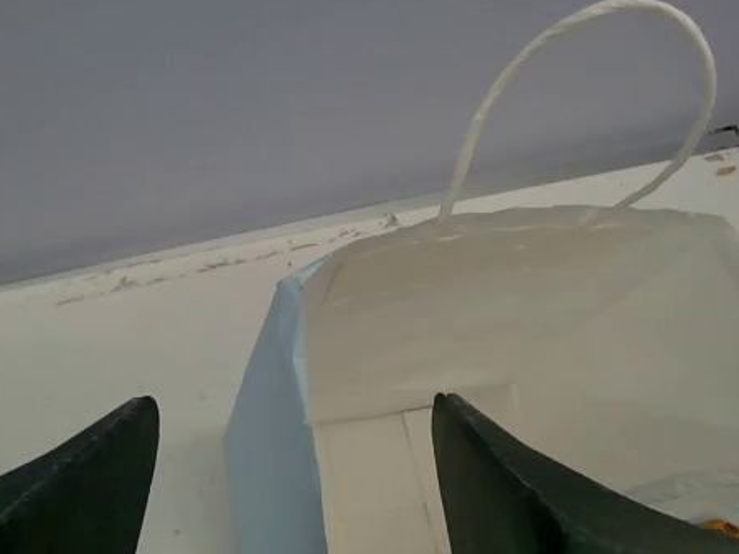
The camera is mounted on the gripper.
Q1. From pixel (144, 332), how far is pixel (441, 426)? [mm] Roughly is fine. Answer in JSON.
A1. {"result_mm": 370}

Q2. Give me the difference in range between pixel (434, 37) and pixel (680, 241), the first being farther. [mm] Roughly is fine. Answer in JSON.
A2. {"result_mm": 117}

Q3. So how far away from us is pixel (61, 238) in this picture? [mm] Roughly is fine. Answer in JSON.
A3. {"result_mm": 450}

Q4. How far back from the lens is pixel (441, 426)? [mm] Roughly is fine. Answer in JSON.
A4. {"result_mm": 144}

